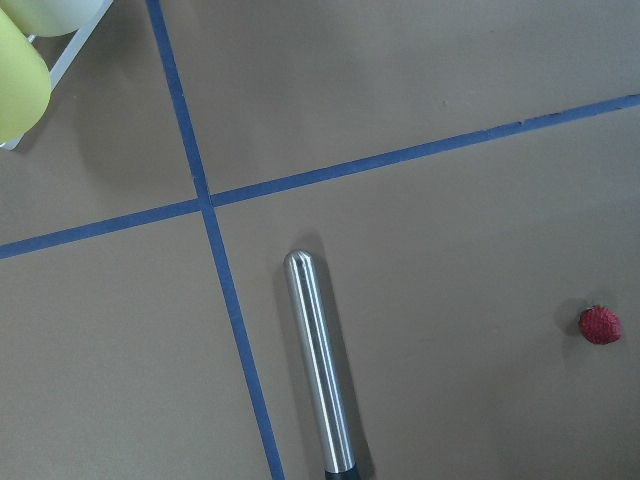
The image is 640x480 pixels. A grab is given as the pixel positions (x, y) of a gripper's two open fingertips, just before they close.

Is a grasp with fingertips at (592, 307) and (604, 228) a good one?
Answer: No

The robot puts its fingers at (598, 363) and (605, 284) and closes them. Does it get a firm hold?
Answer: Yes

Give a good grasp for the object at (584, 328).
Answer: [[562, 317], [624, 325]]

